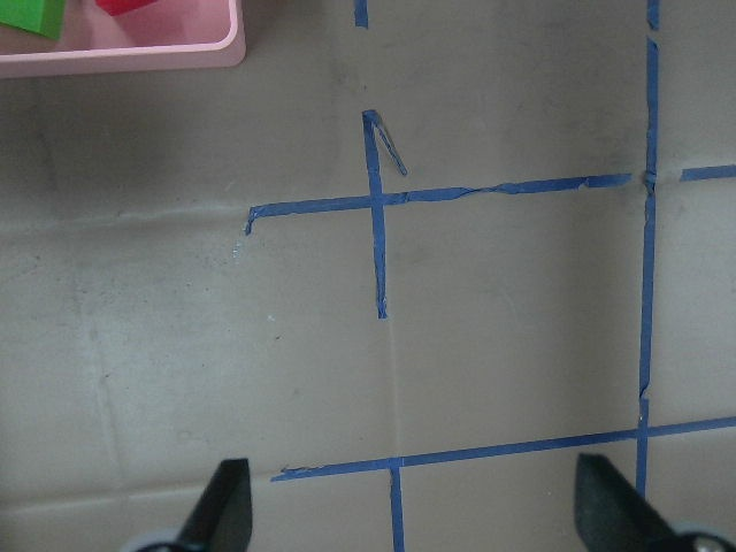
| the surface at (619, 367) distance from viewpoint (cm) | 49.4 |
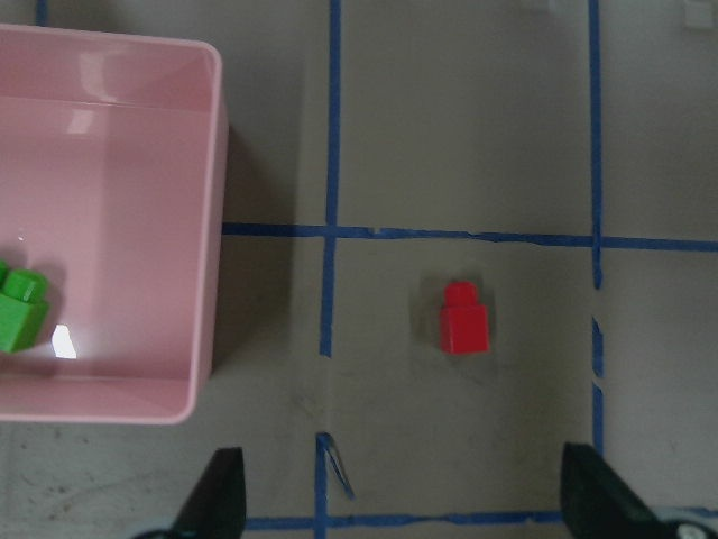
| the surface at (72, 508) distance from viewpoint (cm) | 40.5 |
